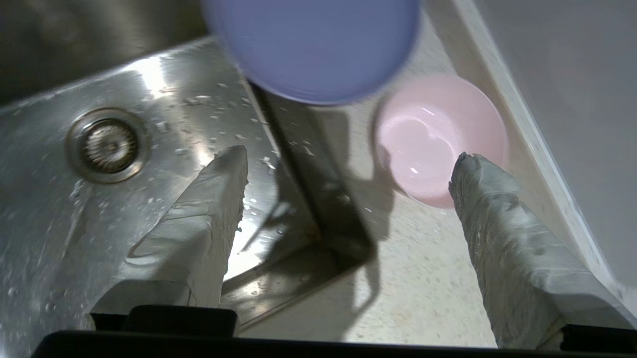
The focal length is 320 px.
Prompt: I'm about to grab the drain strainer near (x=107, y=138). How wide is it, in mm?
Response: Approximately 121 mm

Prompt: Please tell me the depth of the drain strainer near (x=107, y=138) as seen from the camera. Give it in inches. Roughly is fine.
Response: Approximately 20 in

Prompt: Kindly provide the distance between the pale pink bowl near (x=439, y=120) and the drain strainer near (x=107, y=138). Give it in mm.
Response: Approximately 492 mm

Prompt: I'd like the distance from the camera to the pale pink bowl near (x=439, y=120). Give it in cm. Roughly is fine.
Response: Approximately 33 cm

